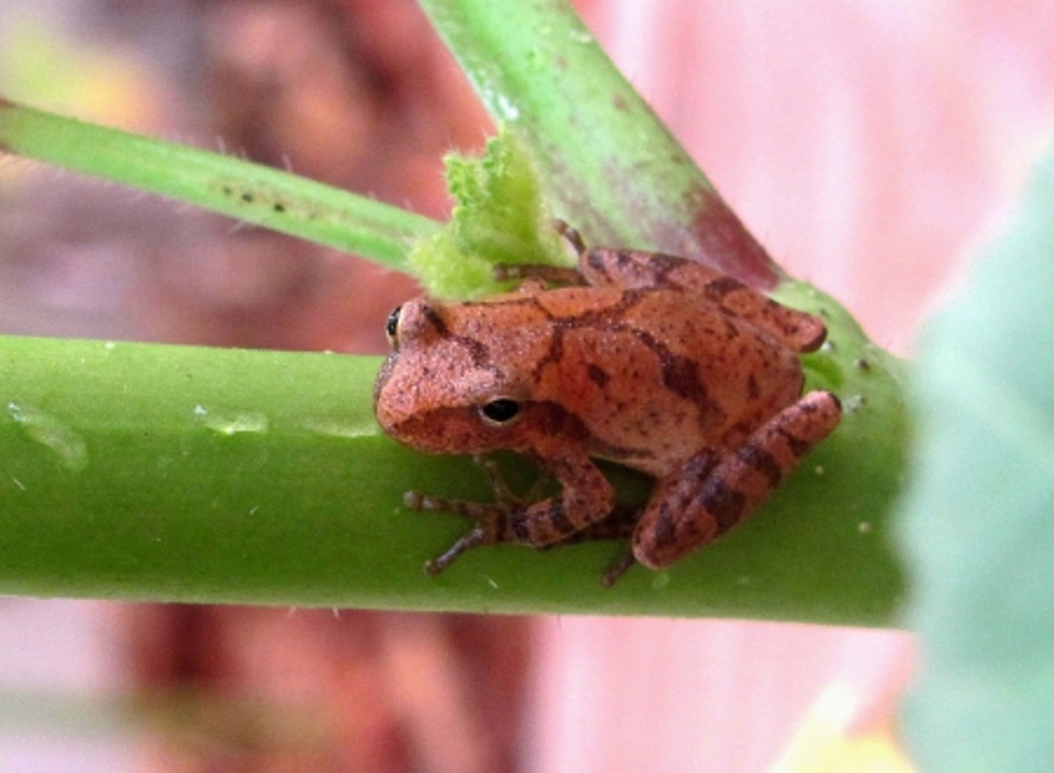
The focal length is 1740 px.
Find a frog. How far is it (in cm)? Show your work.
Location: (607, 399)
Edge pixels: (373, 394), (837, 404)
Size in the image = sqrt((837 - 373)**2 + (404 - 394)**2) = 464 px
Physical size ~ 2.5 cm
Depth = focal length * physical size / size in the image = 1740 * 2.5 / 464 = 9.4 cm
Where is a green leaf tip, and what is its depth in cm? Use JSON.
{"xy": [488, 223], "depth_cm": 8.0}
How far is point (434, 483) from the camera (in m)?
0.08
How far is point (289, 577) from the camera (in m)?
0.07
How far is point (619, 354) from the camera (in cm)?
9.7
